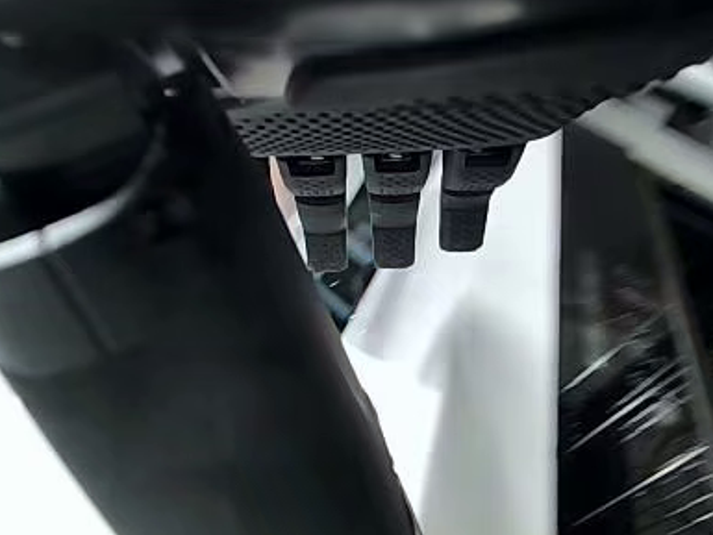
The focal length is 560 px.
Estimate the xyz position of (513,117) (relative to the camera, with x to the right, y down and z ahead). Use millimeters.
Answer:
(20, -19, 74)

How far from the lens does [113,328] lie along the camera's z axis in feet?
0.175

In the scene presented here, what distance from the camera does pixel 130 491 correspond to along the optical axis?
6.1 cm

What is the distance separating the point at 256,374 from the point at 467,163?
0.084 metres

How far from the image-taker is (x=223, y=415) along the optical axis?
0.194 ft

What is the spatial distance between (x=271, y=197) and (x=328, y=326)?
0.055 feet

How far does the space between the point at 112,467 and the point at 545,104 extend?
2.56 inches

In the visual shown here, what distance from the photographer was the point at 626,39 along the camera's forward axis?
54 mm

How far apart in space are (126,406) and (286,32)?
4.0 centimetres

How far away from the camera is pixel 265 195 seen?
6.1cm

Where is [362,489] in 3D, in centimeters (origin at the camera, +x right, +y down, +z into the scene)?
(0.1, 2.8, 6.9)

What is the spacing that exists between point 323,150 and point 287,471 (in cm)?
4.8

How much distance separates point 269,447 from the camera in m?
0.062

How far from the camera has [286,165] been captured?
0.122 metres

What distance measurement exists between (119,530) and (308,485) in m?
0.023

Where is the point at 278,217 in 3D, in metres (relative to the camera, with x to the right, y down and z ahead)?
(-0.009, -0.005, 0.062)

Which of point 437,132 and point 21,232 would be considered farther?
point 437,132

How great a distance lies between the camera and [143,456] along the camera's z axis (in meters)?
0.059

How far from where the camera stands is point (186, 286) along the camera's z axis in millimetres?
55

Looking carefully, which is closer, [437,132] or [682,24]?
[682,24]

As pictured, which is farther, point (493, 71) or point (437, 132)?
point (437, 132)
